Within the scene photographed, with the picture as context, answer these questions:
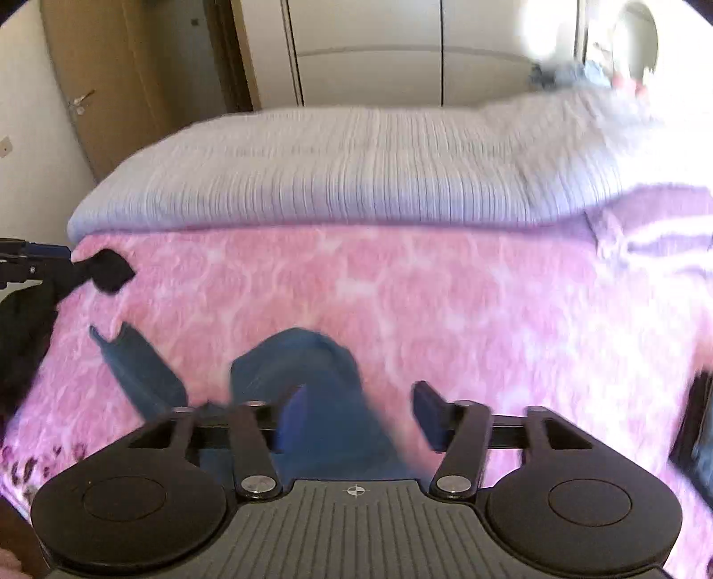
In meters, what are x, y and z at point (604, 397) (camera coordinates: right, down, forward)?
(0.407, 0.146, 0.392)

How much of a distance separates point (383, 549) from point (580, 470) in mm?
45

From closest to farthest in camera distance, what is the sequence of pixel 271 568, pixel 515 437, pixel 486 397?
pixel 271 568 → pixel 515 437 → pixel 486 397

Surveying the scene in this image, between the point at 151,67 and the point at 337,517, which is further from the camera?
the point at 151,67

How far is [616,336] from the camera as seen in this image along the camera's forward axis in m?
0.456

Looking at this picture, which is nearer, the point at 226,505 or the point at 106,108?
the point at 226,505

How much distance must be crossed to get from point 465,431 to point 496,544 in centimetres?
3.8

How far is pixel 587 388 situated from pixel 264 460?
0.534 m

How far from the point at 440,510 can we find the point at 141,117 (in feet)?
4.697

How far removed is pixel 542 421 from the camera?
76 millimetres

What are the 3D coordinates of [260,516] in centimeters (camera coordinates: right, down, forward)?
(-1.5, 3.6, 4.7)

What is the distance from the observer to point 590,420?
37.5 centimetres

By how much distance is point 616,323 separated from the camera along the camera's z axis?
1.543ft

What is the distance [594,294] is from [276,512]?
2.264 ft

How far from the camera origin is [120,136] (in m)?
0.881

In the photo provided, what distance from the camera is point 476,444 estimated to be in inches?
2.73

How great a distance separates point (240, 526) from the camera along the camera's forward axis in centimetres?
4.4

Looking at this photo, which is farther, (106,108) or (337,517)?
(106,108)

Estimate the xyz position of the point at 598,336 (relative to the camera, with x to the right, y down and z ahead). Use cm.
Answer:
(44.7, 5.5, 46.4)

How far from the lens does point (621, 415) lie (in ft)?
1.194

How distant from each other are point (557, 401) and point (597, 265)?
0.358 metres

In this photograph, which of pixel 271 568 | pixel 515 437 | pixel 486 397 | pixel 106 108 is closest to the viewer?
pixel 271 568

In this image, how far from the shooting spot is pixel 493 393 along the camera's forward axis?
43.5 centimetres
